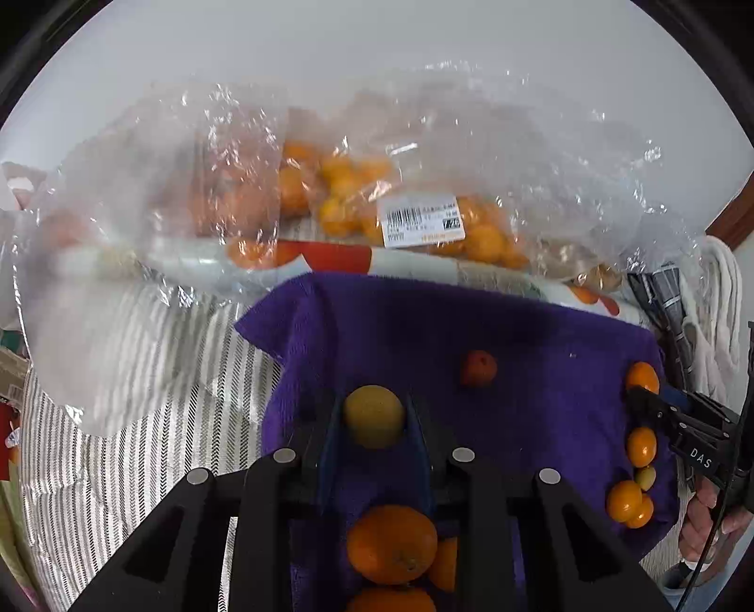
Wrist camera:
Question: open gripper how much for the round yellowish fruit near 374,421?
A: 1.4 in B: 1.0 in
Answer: B: 1.0 in

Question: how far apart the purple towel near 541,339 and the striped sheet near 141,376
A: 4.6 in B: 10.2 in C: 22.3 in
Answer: B: 10.2 in

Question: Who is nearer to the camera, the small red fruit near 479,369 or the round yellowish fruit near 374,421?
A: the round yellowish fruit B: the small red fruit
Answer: A: the round yellowish fruit

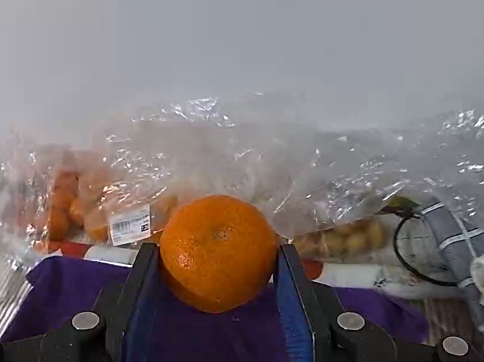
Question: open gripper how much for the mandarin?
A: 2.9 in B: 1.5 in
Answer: B: 1.5 in

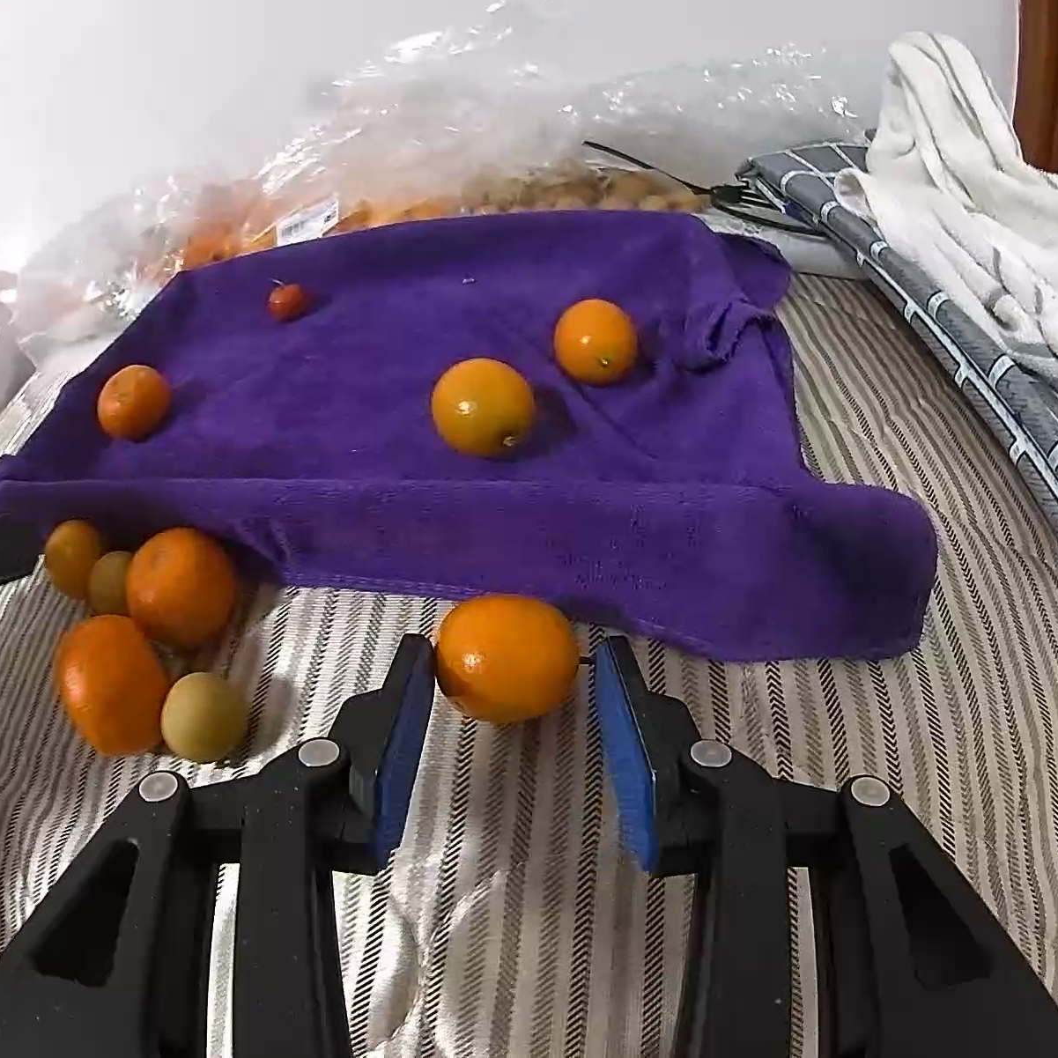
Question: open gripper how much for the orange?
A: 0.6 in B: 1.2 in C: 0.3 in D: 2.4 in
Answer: B: 1.2 in

